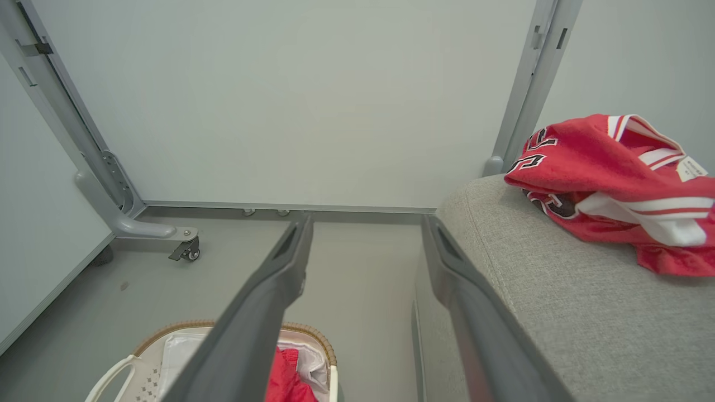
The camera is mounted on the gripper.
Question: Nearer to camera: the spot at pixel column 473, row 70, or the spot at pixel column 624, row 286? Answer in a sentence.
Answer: Of the spot at pixel column 473, row 70 and the spot at pixel column 624, row 286, the shallower in depth is the spot at pixel column 624, row 286.

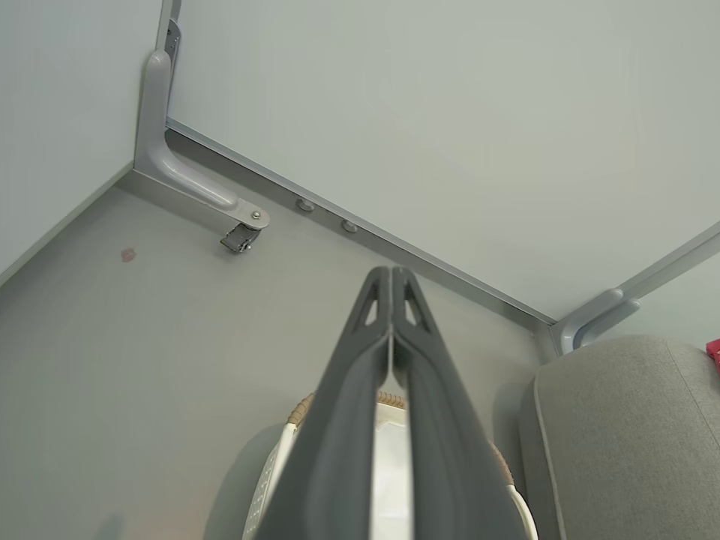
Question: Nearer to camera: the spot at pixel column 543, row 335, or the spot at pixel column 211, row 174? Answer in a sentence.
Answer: Of the spot at pixel column 543, row 335 and the spot at pixel column 211, row 174, the shallower in depth is the spot at pixel column 211, row 174.

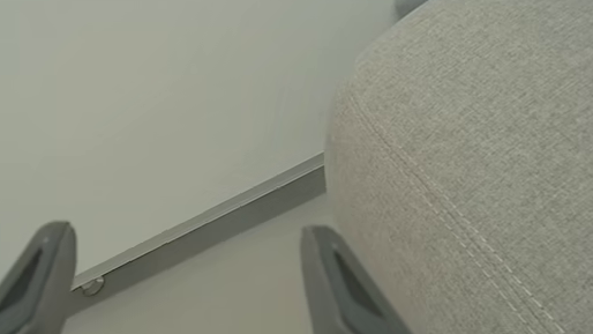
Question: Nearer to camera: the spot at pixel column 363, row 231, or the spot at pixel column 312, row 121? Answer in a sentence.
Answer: Of the spot at pixel column 363, row 231 and the spot at pixel column 312, row 121, the shallower in depth is the spot at pixel column 363, row 231.

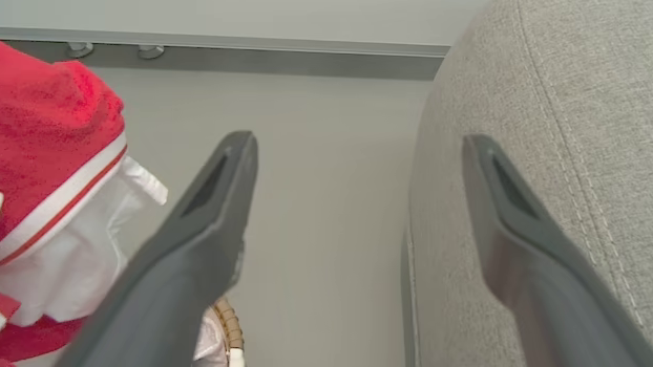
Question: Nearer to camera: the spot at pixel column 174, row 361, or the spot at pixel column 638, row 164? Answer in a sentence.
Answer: Of the spot at pixel column 174, row 361 and the spot at pixel column 638, row 164, the shallower in depth is the spot at pixel column 174, row 361.

